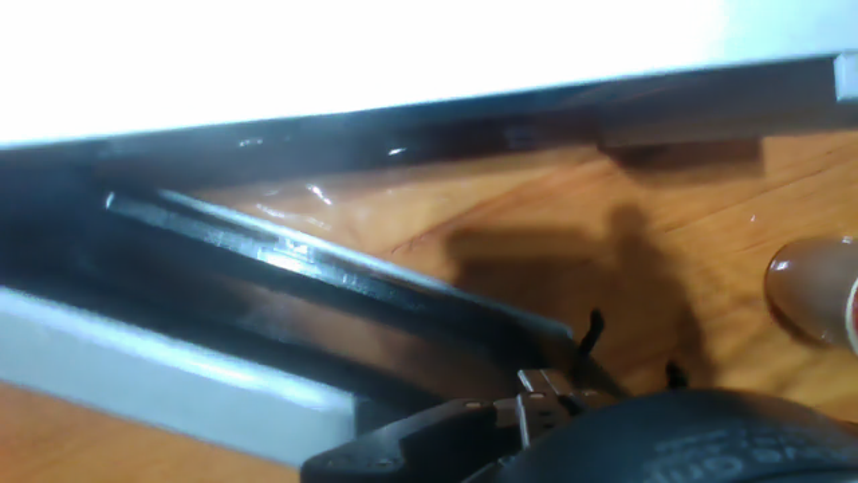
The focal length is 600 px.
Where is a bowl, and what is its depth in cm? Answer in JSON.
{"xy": [815, 290], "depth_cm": 42.3}
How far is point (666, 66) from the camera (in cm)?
18.5
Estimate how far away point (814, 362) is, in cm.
49.2
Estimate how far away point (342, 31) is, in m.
0.177
